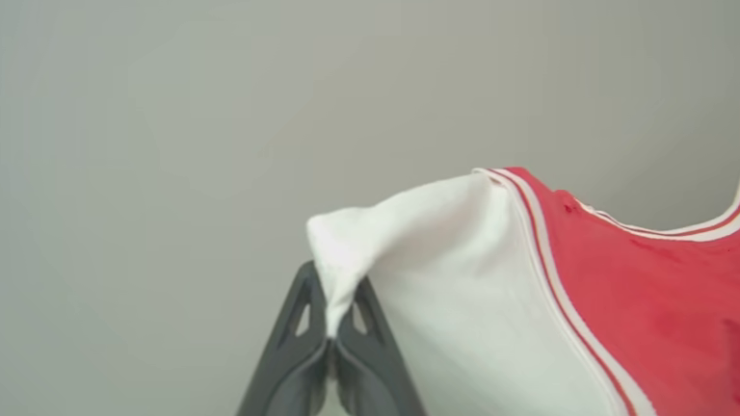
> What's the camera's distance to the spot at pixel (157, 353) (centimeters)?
About 42.7 centimeters
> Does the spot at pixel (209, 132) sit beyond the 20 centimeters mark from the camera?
Yes
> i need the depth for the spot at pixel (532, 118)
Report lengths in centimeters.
About 49.6 centimeters
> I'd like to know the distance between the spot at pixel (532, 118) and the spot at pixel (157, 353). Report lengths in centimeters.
About 43.8 centimeters
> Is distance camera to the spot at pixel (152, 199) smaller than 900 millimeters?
Yes
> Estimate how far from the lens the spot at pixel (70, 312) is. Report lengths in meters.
About 0.377 meters
